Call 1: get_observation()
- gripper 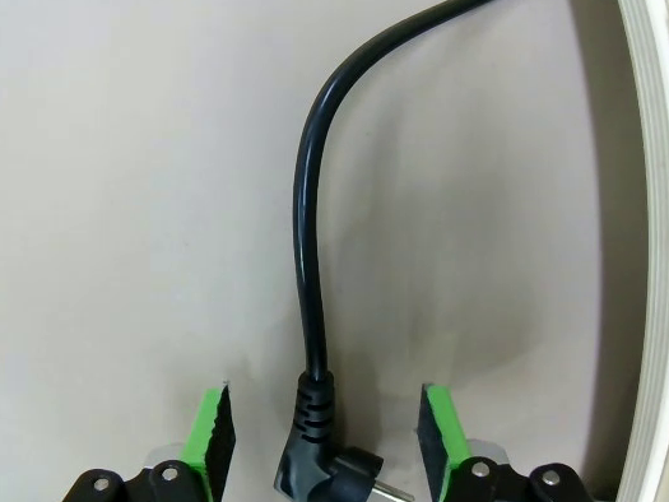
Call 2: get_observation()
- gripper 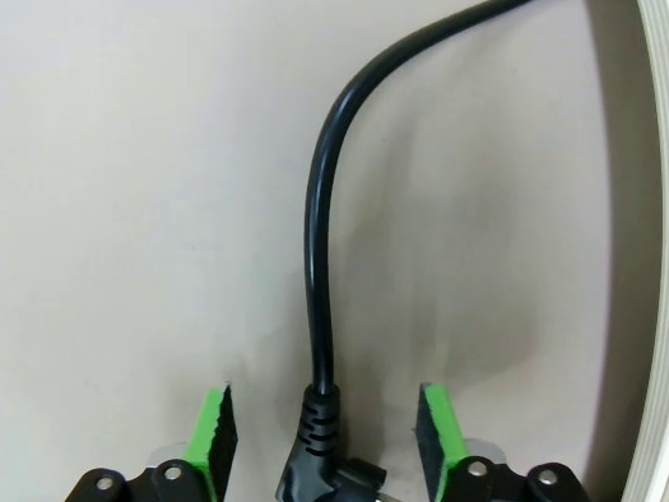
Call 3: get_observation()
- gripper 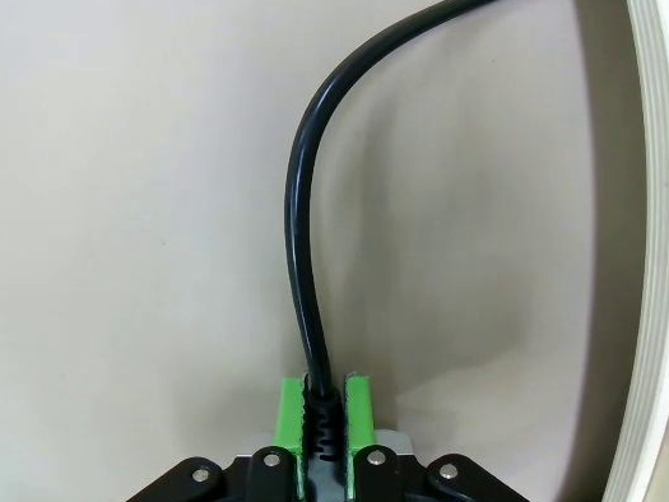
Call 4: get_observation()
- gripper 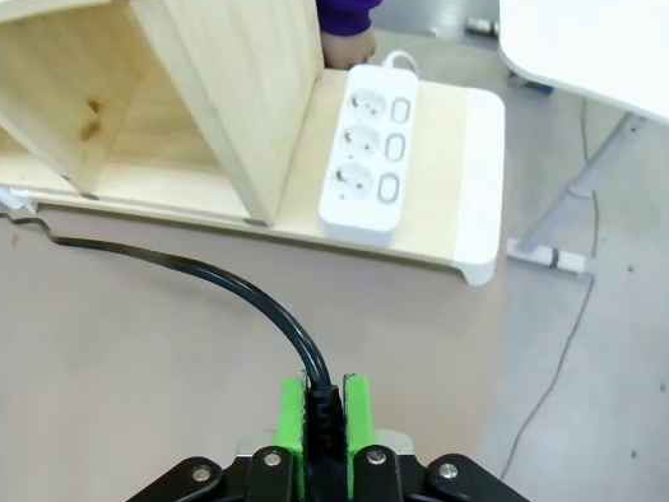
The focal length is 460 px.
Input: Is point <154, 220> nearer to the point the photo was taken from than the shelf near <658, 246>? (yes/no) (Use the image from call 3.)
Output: no
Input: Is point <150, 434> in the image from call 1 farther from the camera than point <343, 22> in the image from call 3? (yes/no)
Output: yes
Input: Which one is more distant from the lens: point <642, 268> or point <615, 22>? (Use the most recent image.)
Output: point <642, 268>
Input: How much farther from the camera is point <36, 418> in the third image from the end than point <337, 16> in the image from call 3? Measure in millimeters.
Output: 29 mm
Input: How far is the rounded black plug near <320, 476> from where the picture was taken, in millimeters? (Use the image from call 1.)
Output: about 147 mm
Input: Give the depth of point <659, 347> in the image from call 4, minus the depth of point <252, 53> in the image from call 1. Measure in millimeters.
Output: 1089 mm
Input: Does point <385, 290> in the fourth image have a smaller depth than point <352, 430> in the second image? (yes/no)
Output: no
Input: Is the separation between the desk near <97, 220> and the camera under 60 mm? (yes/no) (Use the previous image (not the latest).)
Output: no
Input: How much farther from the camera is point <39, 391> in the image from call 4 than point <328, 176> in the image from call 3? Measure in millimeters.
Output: 286 mm
